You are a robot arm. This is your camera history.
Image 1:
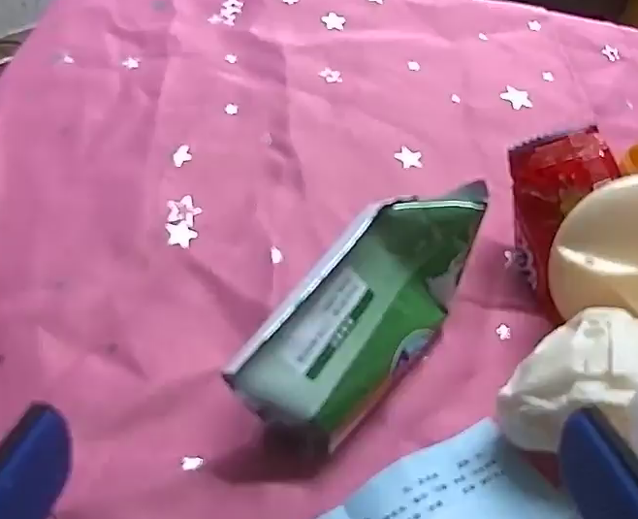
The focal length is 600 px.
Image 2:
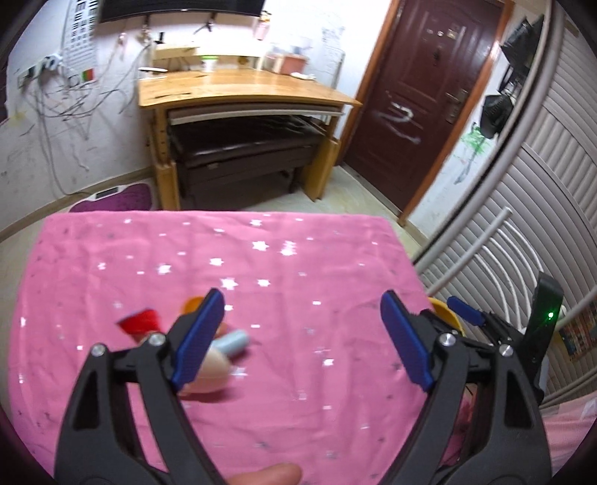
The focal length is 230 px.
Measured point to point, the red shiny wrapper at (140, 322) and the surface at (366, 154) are 1974 mm apart.
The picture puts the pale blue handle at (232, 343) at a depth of 173 mm.
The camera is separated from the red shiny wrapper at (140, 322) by 138 mm.
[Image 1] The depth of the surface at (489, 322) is 185 mm.
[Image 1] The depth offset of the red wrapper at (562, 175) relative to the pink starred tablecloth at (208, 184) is -41 mm.
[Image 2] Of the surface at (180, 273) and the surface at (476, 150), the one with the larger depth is the surface at (476, 150).
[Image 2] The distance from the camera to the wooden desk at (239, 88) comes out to 801 mm.
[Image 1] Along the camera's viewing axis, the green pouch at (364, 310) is 162 mm out.
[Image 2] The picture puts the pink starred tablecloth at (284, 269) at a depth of 262 mm.
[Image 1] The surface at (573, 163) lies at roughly 173 mm from the camera.
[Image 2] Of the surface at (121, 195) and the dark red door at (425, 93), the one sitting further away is the dark red door at (425, 93).
